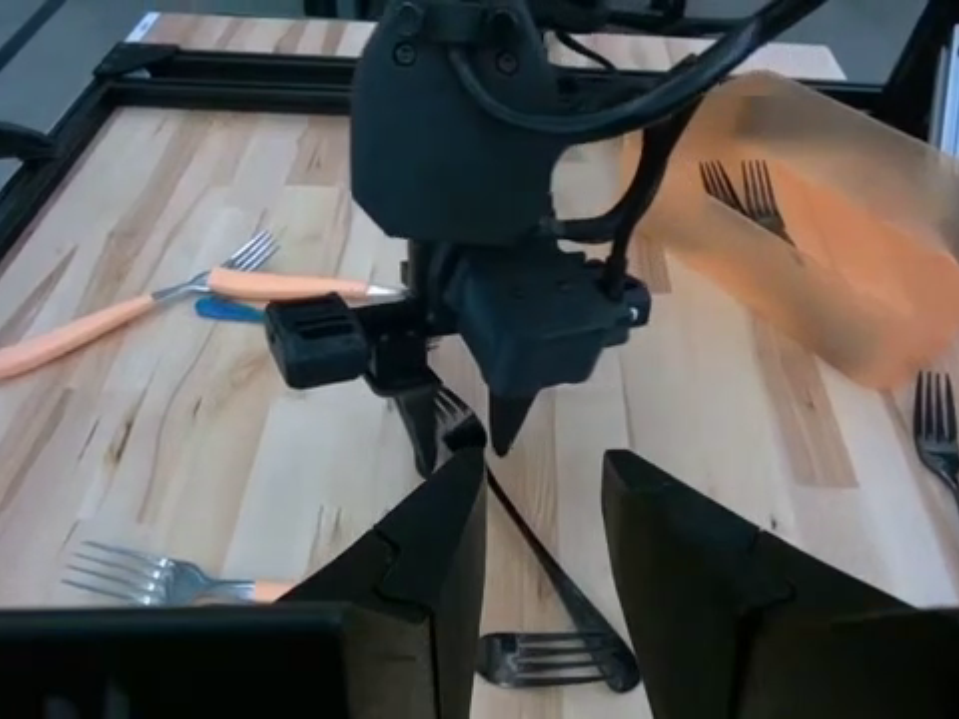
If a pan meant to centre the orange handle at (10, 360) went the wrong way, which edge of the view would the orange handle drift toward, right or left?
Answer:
left
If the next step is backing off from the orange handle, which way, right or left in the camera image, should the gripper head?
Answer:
right
